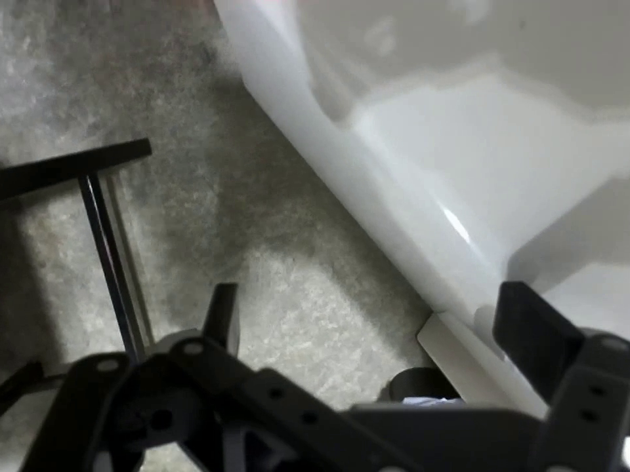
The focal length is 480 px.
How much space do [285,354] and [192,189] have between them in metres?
0.42

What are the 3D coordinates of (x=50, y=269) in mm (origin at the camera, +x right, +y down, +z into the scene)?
(-575, 74, 1007)

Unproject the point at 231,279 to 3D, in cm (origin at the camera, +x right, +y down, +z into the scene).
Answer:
(-18.2, 9.5, 103.4)

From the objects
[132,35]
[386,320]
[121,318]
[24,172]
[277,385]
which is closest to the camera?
[277,385]

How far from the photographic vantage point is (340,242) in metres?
1.04

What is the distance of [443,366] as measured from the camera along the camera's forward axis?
0.94 m

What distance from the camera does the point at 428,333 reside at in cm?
102.9

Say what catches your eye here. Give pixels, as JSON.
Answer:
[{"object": "door", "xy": [553, 143]}]

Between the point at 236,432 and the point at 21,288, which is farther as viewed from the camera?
the point at 21,288

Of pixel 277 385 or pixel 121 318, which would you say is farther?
pixel 121 318

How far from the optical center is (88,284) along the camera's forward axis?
3.341ft

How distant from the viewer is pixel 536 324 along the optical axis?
0.459ft

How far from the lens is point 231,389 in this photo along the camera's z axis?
0.09 meters

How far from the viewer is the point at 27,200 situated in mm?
968

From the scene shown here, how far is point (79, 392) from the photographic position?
0.311ft

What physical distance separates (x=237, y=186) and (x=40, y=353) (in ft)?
1.93

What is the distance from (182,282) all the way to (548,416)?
1.00 m
